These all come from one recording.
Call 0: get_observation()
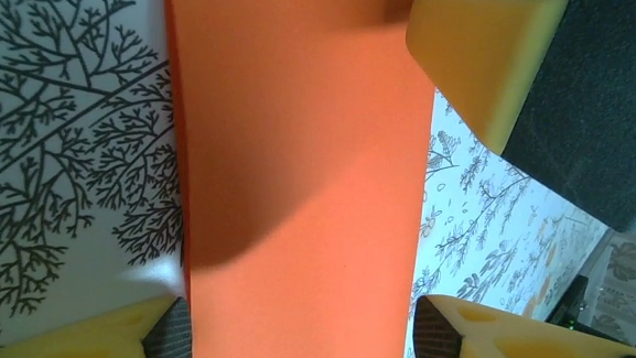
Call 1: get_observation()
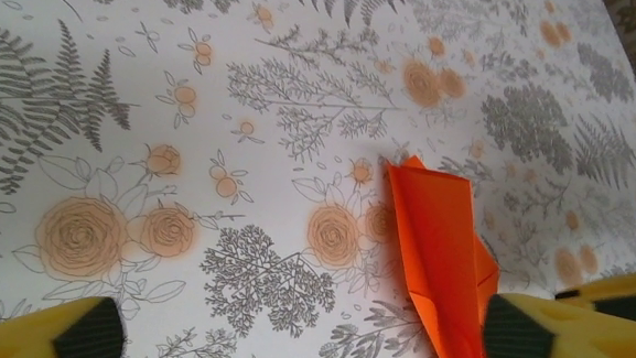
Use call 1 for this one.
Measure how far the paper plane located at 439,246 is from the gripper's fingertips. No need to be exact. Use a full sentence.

The straight-line distance between the gripper tips and the paper plane located at 439,246 is 210 millimeters.

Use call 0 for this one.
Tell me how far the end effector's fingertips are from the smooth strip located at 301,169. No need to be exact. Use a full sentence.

The smooth strip located at 301,169 is located 35 millimeters from the end effector's fingertips.

